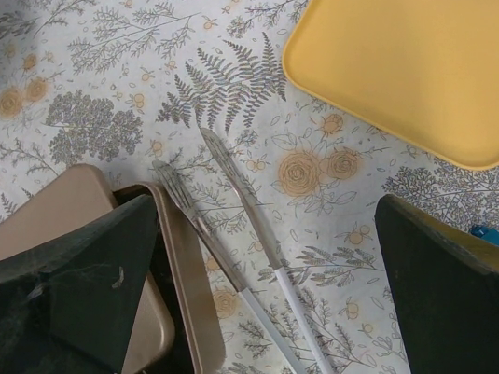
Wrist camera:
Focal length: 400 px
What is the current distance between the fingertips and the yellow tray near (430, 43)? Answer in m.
0.289m

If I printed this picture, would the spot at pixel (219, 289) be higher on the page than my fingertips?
no

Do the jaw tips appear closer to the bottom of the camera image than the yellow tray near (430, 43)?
yes

